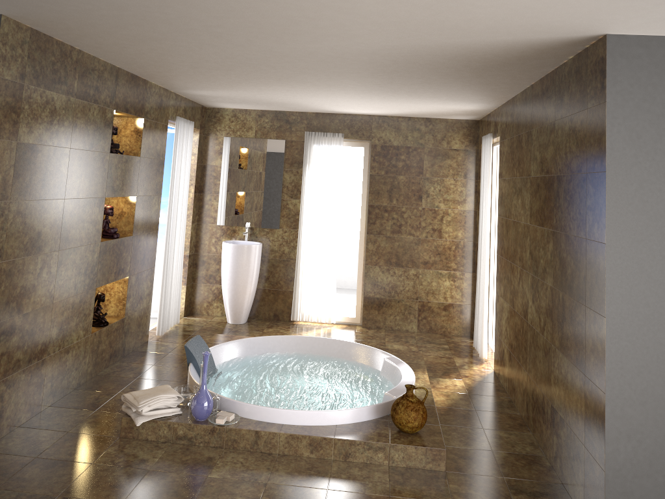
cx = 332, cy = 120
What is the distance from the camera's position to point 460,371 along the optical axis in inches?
203

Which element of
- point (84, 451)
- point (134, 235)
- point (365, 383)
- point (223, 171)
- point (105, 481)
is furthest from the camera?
point (223, 171)

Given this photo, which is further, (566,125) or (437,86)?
(437,86)

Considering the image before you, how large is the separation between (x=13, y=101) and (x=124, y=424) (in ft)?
6.91

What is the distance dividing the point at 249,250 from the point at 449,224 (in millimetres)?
2338

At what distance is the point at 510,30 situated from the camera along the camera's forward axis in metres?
2.95

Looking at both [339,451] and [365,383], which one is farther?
[365,383]

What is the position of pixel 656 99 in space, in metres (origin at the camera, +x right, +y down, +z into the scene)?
(1.65, -0.11, 2.86)

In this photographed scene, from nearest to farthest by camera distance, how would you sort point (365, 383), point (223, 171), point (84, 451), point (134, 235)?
point (84, 451) < point (365, 383) < point (134, 235) < point (223, 171)

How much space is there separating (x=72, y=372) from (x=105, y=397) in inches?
12.5

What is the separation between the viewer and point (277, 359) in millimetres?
4929

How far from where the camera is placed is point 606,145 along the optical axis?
285 centimetres

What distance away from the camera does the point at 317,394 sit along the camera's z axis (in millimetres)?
4182

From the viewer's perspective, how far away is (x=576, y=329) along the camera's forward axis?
10.3ft

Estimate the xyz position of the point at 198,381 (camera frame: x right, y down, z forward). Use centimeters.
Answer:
(-101, 195, 421)

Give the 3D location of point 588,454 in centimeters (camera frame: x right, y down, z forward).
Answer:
(132, 171, 288)

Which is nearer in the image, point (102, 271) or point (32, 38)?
point (32, 38)

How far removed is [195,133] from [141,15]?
3.82 meters

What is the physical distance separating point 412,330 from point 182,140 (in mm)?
3395

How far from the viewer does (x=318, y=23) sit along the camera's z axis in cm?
304

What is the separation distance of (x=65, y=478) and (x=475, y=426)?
263 cm

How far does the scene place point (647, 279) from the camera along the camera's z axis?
2760mm

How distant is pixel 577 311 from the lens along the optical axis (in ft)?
10.3
